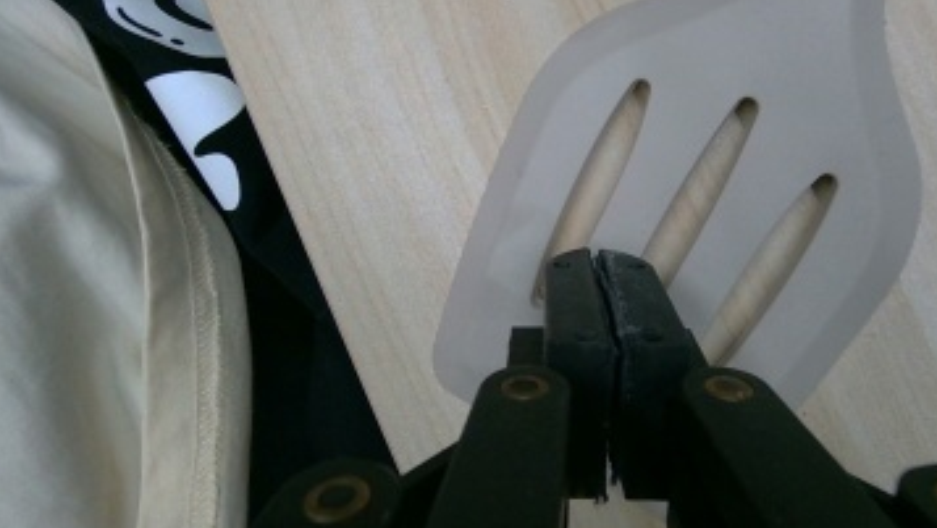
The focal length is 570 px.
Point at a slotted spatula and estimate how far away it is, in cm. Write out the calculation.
Position in the image: (707, 151)
Endpoints: (495, 170), (917, 177)
Size in pixels = sqrt((917 - 495)**2 + (177 - 170)**2) = 422 px
True size ~ 8.0 cm
Depth = focal length * true size / size in pixels = 570 * 8.0 / 422 = 10.8 cm
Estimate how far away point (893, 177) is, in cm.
10.6
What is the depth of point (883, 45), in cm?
10.6
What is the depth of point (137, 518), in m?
0.143
